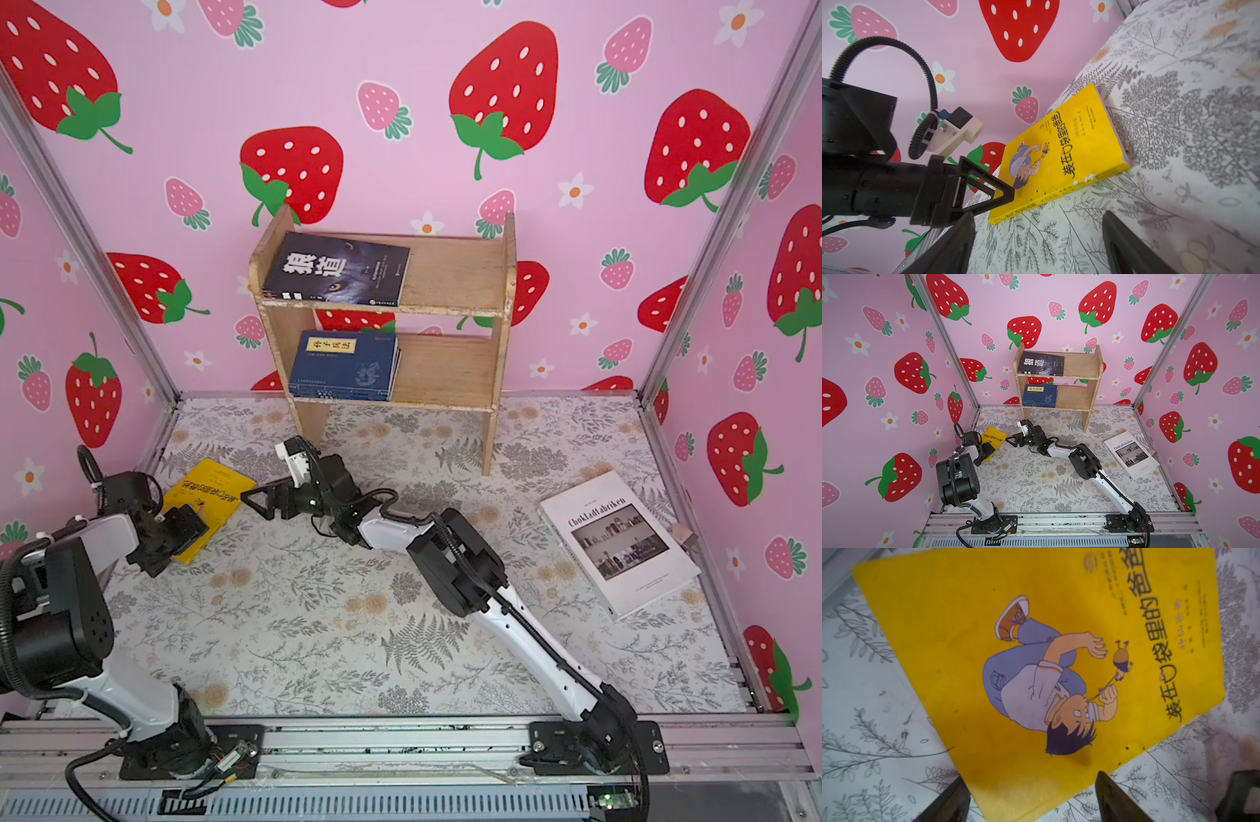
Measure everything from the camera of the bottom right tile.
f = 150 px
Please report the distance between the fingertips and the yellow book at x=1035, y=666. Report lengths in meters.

0.065 m

